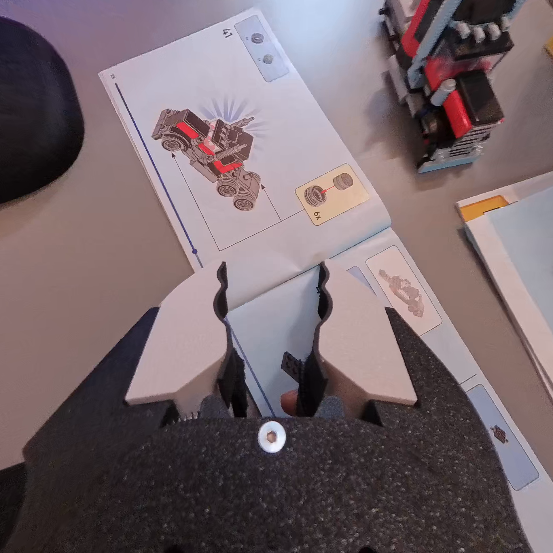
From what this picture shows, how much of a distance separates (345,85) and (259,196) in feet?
0.350

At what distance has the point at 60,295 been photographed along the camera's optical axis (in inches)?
5.61

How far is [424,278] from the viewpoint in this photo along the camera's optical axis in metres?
0.147

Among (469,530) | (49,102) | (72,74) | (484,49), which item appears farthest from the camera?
(72,74)

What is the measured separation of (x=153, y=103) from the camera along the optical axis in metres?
0.164

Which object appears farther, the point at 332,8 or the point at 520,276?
the point at 332,8

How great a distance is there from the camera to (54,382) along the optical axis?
0.134m

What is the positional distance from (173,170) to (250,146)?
5.5 centimetres

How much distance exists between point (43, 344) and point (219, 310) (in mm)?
124

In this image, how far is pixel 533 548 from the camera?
123 millimetres

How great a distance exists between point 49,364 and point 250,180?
6.51 inches

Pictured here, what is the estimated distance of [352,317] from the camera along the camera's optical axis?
0.288ft

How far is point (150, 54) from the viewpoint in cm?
17.1

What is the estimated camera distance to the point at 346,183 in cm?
15.6

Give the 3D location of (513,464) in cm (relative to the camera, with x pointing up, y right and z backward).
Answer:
(-10.5, 13.3, -13.0)

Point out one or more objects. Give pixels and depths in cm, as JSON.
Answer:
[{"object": "open booklet", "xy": [254, 134], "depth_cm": 16.1}]

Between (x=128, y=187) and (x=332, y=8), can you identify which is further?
(x=332, y=8)

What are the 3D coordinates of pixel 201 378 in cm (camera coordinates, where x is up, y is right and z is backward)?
(-2.9, -2.1, -6.6)
